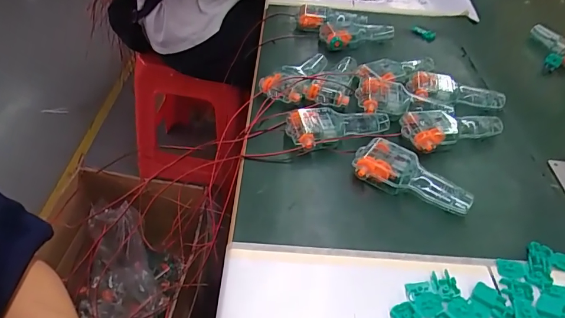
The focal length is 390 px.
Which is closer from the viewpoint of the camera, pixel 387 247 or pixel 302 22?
pixel 387 247

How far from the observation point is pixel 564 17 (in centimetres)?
93.3

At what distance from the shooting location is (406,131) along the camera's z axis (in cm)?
47.5

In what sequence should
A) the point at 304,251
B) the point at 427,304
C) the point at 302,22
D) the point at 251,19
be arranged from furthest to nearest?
the point at 251,19 > the point at 302,22 > the point at 304,251 > the point at 427,304

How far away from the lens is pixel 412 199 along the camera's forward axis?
0.425m

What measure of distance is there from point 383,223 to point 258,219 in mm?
127

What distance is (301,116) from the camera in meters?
0.467

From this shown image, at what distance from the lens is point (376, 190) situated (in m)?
0.430

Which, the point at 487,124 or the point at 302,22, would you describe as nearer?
the point at 487,124

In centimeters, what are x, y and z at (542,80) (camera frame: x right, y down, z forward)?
(44.6, -13.4, 68.4)

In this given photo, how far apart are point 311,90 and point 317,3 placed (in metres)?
0.335

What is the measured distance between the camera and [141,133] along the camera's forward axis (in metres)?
1.123

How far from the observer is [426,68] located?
0.600 m

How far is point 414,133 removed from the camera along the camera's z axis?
0.483m

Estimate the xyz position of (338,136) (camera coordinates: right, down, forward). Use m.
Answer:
(0.066, -0.026, 0.464)

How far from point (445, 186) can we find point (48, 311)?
1.205ft

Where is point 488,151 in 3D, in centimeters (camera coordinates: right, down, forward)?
(25.6, -0.9, 49.4)

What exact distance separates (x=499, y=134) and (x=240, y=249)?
0.360 meters

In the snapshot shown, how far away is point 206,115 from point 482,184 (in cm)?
100.2

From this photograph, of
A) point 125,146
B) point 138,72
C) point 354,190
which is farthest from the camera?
point 125,146

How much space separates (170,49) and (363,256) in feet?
2.499

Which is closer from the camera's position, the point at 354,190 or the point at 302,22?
the point at 354,190

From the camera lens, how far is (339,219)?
39.8 centimetres
